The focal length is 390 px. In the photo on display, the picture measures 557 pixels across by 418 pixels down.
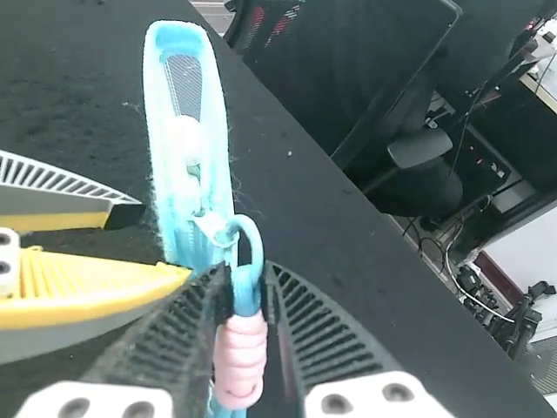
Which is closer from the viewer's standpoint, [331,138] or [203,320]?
[203,320]

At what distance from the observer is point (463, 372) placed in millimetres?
403

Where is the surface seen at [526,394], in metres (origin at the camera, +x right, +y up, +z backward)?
(0.274, -0.205, -0.425)

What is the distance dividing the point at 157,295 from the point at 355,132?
65.3 centimetres

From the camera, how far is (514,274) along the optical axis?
1.523 metres

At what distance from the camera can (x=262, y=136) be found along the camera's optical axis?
0.465 meters

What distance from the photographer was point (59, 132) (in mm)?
350

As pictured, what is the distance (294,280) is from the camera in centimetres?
12.3

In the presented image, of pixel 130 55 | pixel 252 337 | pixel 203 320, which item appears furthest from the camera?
pixel 130 55

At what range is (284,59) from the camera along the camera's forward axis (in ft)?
2.486

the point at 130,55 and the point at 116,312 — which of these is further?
the point at 130,55

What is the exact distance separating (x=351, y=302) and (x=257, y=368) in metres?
0.267

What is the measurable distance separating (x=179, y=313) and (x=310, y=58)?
0.694m

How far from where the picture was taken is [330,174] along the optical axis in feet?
1.576

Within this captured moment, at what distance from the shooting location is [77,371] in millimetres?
260

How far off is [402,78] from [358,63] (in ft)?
0.264

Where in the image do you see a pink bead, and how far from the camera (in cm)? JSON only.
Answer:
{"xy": [239, 349], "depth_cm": 13.2}

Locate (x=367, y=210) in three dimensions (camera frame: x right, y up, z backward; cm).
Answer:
(11.3, -0.6, -47.5)
